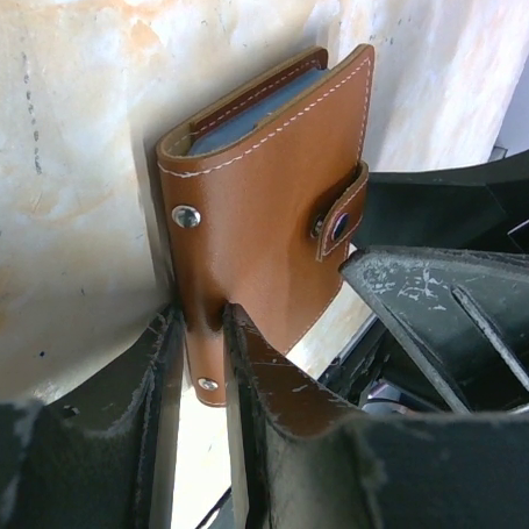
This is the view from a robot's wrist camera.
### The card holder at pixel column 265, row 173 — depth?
Approx. 128 millimetres.

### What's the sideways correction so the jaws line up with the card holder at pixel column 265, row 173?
Right 17 millimetres.

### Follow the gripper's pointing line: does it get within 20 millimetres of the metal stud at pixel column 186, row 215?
No.

